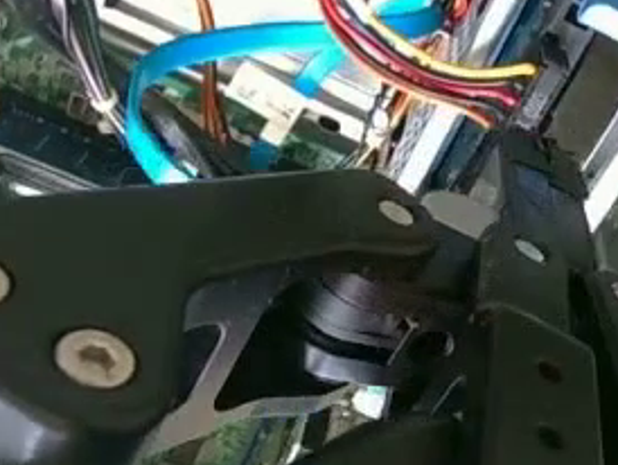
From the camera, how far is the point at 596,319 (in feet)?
0.385

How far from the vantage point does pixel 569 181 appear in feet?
0.494

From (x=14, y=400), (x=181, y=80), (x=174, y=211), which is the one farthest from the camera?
(x=181, y=80)

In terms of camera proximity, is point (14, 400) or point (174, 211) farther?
point (174, 211)

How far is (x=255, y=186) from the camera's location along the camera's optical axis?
106mm

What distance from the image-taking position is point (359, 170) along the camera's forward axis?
0.392 ft

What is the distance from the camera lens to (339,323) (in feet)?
0.362

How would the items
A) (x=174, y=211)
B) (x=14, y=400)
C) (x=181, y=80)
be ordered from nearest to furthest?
(x=14, y=400)
(x=174, y=211)
(x=181, y=80)

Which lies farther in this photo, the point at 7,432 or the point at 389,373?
the point at 389,373

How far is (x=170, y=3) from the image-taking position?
1.124ft

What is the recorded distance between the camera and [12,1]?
0.235m

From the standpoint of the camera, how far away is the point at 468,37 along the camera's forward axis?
200 millimetres

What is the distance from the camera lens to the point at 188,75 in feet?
1.106

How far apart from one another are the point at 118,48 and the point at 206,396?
27.3cm

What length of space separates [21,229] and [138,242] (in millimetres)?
11

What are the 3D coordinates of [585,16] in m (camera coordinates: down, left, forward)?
(-0.041, -0.052, 0.163)

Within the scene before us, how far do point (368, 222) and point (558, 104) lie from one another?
0.086 meters

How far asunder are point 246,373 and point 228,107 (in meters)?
0.214

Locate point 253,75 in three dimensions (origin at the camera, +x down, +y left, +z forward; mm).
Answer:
(-50, 17, 295)

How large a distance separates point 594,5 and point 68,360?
0.403ft

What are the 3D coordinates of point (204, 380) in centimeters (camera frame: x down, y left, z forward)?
(1.6, 1.1, 9.9)

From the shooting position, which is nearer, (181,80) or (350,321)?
(350,321)

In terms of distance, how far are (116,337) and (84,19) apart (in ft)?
0.687
